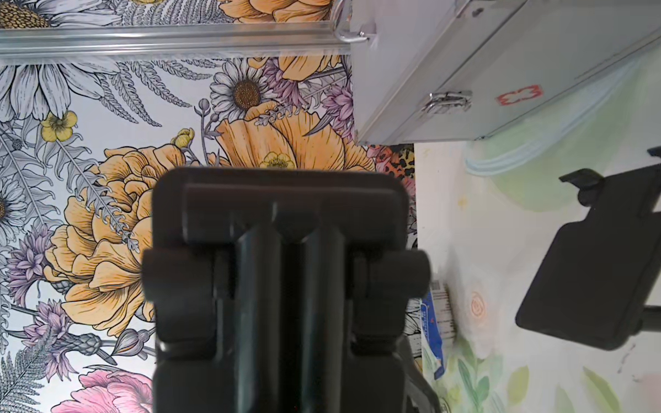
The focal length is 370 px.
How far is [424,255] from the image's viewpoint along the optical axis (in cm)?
9.2

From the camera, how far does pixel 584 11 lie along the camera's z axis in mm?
238

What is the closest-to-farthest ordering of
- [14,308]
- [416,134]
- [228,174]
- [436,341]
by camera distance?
[228,174], [416,134], [436,341], [14,308]

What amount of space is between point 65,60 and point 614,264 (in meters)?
0.83

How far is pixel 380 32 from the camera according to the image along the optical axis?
1.166ft

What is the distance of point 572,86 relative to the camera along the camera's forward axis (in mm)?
341

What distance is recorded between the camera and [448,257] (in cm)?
57.4

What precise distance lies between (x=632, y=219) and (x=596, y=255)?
2.3 cm

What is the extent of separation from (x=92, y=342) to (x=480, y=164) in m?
0.71

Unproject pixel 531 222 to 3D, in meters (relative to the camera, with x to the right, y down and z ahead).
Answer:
(0.201, 0.017, 0.409)

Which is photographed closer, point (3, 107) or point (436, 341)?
point (436, 341)

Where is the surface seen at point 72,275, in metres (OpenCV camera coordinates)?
(-0.492, 0.122, 0.640)

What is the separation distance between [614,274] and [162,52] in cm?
72.0

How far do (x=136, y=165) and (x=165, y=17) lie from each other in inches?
9.77

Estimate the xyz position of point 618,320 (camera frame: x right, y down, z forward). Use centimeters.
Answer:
(13.3, 5.0, 18.8)

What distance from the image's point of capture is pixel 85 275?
2.110ft

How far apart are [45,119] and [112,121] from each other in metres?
0.12

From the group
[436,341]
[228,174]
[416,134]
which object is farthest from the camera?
[436,341]

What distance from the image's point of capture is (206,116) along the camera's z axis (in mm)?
692

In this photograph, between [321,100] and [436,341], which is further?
[321,100]

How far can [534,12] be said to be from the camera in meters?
0.23

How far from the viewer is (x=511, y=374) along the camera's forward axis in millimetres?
440
